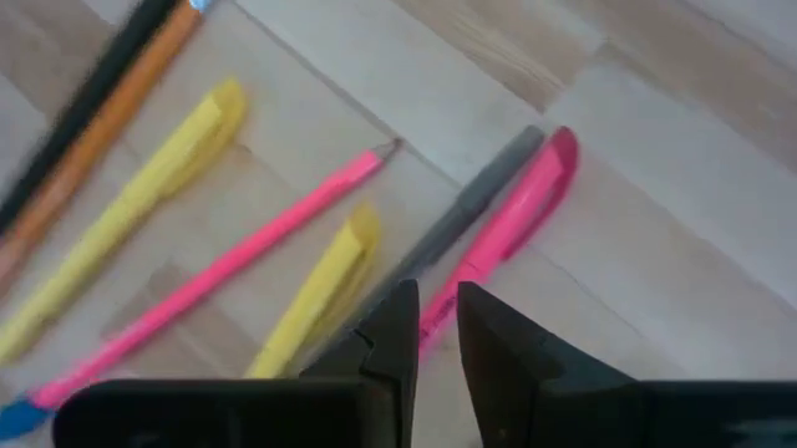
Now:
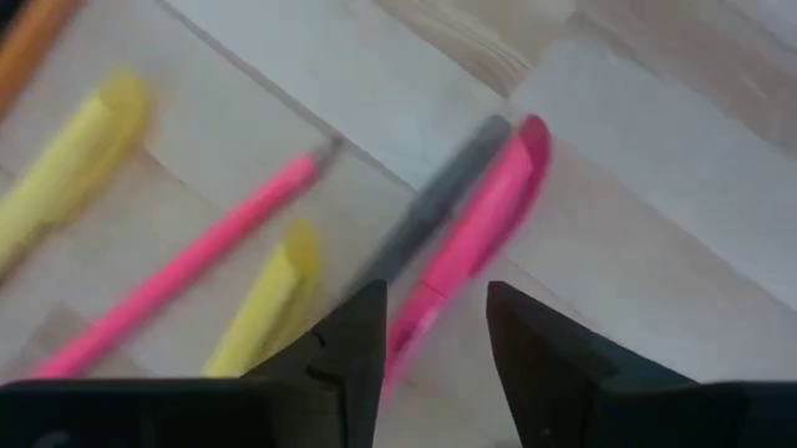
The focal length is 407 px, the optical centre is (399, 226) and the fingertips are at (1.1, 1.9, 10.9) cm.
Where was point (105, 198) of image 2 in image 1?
[209, 179]
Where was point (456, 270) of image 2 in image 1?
[492, 253]
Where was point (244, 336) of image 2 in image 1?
[310, 300]
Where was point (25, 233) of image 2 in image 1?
[148, 202]
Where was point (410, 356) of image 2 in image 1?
[449, 322]
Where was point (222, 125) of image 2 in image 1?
[305, 125]
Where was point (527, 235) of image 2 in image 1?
[554, 228]
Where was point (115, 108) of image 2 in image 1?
[222, 107]
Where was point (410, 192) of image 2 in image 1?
[457, 187]
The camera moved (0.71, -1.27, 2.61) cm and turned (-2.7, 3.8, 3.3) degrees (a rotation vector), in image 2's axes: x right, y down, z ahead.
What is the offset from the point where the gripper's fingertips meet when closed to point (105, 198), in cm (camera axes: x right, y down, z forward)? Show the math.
Match in image 1: (209, 179)
Lens distortion: small
Corrected for the turn = (209, 179) rotated by (2.7, -3.8, -3.3) degrees = (171, 170)
Shift in x = 171 - 105 = 66 px
Pixels from centre = 171 - 399 = -228 px
Depth = (focal length * move right - pixels from centre * move ahead) / shift = (407 * 0.71 - (-228) * 2.61) / 66 = (288.97 - (-595.08)) / 66 = 884.05 / 66 = 13.4 cm
Right of the camera = (x - centre x) * depth / focal length = (105 - 399) * 13.4 / 407 = -9.7 cm
Down from the camera = (y - centre y) * depth / focal length = (198 - 226) * 13.4 / 407 = -0.9 cm
Offset = (right, down, depth) - fingertips = (-9.7, -0.9, 13.4) - (1.1, 1.9, 10.9) = (-10.8, -2.8, 2.5) cm
Between the fingers? no
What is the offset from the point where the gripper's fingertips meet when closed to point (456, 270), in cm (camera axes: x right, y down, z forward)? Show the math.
Match in image 1: (492, 253)
Lens distortion: small
Corrected for the turn = (492, 253) rotated by (2.7, -3.8, -3.3) degrees = (465, 229)
Shift in y = 229 - 270 = -41 px
Pixels from centre = 229 - 226 = 3 px
Depth = (focal length * move down - pixels from centre * move ahead) / shift = (407 * (-1.27) - 3 * 2.61) / (-41) = (-516.89 - 7.83) / (-41) = -524.72 / (-41) = 12.8 cm
Right of the camera = (x - centre x) * depth / focal length = (456 - 399) * 12.8 / 407 = 1.8 cm
Down from the camera = (y - centre y) * depth / focal length = (270 - 226) * 12.8 / 407 = 1.4 cm
Offset = (right, down, depth) - fingertips = (1.8, 1.4, 12.8) - (1.1, 1.9, 10.9) = (0.7, -0.5, 1.9) cm
Between the fingers? no
